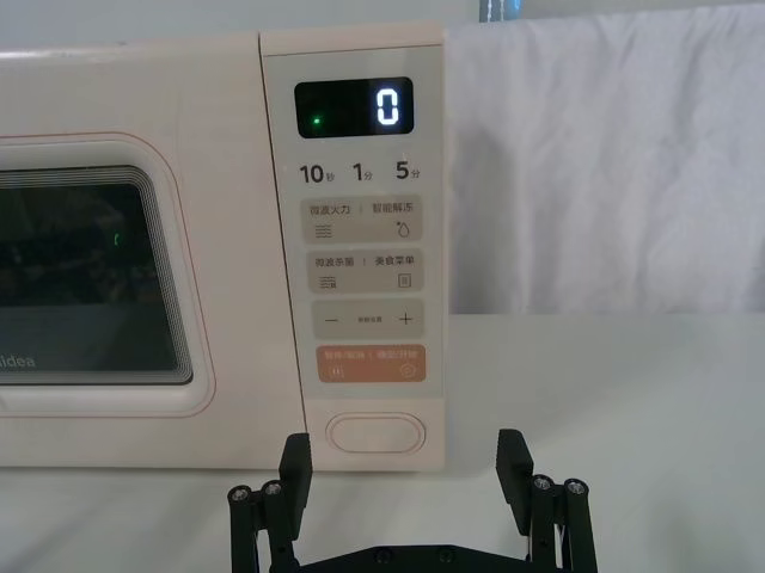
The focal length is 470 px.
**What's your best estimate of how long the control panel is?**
Approx. 9.3 in

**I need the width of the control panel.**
Approx. 3.1 in

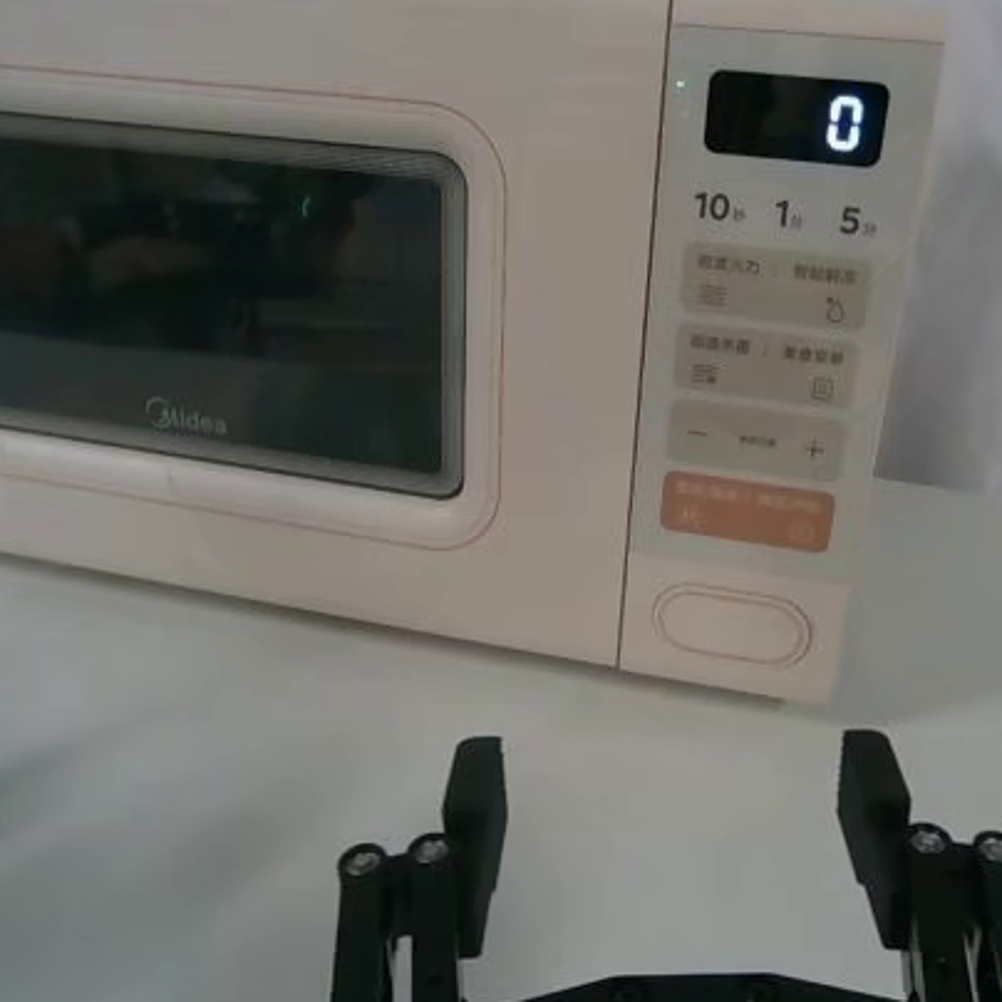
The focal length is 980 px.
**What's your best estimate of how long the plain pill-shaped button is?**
Approx. 2.2 in

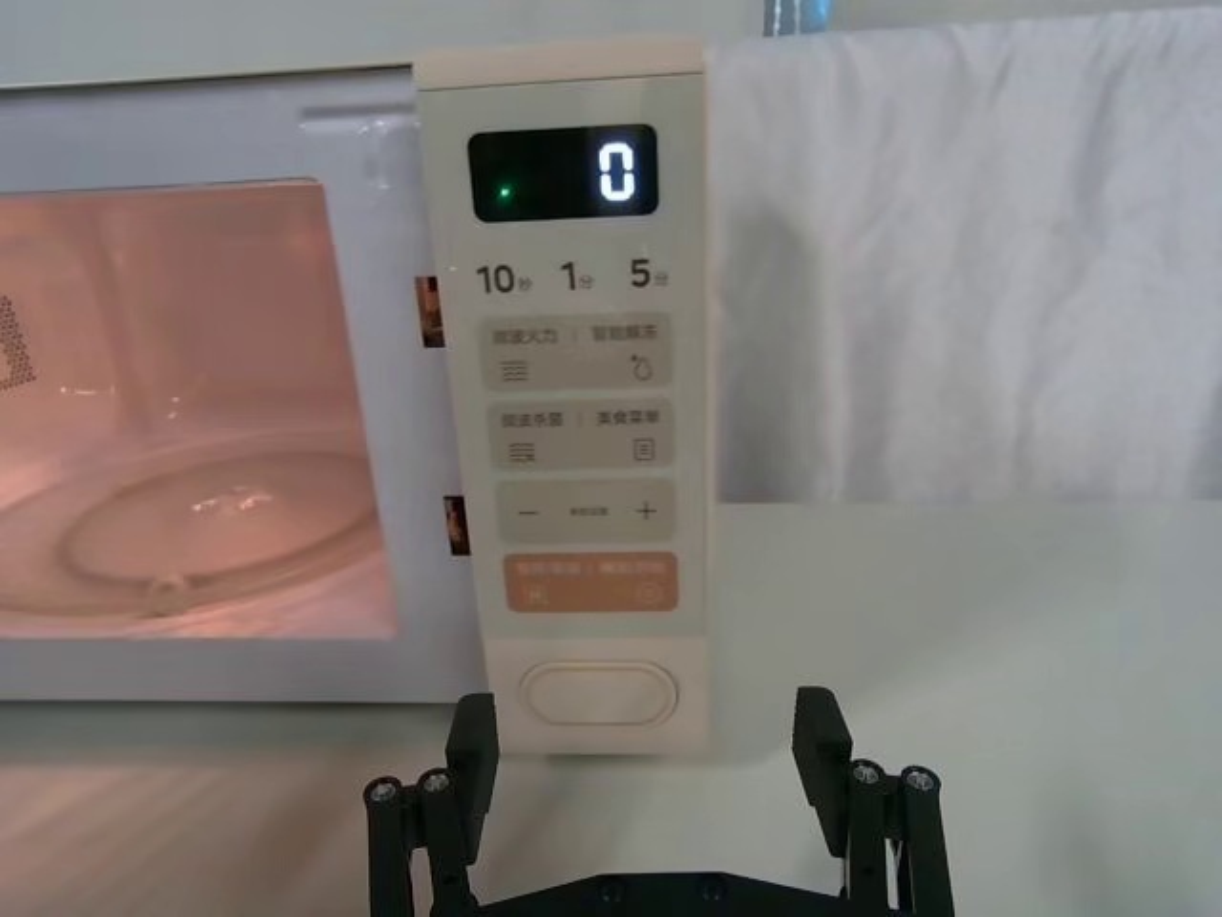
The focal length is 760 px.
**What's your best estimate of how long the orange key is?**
Approx. 2.3 in

